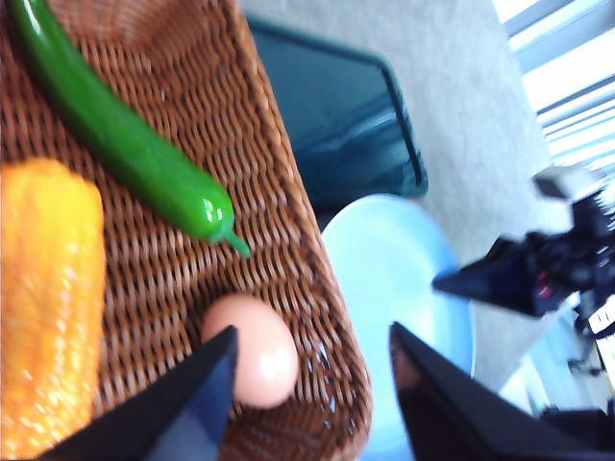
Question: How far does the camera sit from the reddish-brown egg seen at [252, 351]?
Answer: 211 millimetres.

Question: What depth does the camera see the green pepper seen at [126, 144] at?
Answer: 210 millimetres.

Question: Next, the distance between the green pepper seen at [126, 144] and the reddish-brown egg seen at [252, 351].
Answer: 116 millimetres.

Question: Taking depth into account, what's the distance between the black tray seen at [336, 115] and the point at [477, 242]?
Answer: 255 millimetres.

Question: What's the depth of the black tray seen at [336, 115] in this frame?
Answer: 397 millimetres.

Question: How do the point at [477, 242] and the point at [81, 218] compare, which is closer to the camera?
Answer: The point at [81, 218].

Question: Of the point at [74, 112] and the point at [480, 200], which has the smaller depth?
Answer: The point at [74, 112].

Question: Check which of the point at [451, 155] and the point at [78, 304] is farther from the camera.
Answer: The point at [451, 155].

